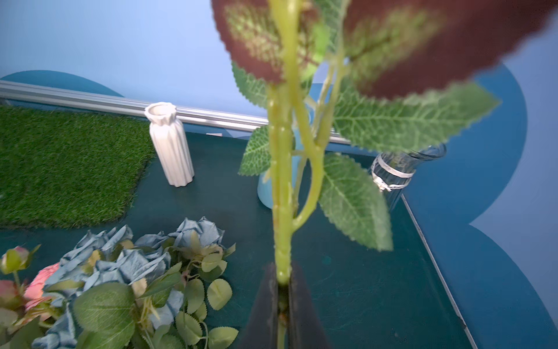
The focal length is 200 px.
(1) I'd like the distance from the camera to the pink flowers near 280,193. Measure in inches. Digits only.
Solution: 2.9
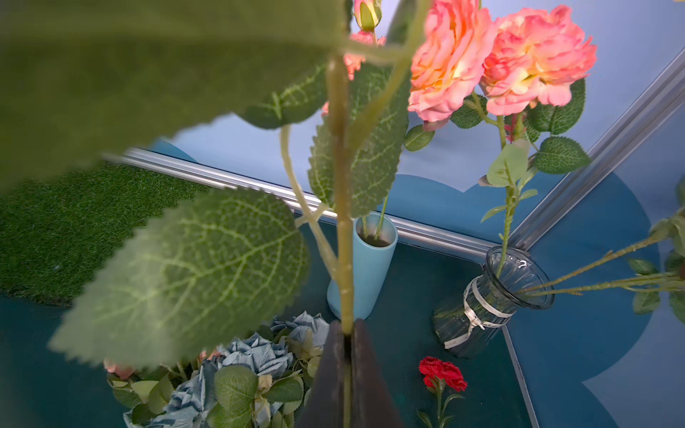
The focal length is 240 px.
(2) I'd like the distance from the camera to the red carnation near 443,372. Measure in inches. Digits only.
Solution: 15.8
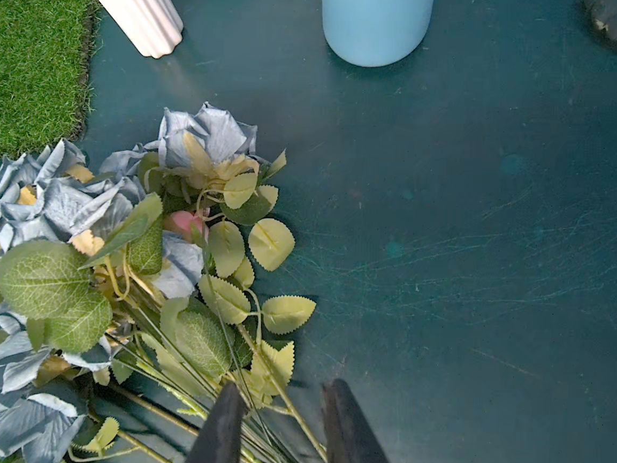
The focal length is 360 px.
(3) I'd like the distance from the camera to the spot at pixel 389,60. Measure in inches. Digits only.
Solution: 13.0
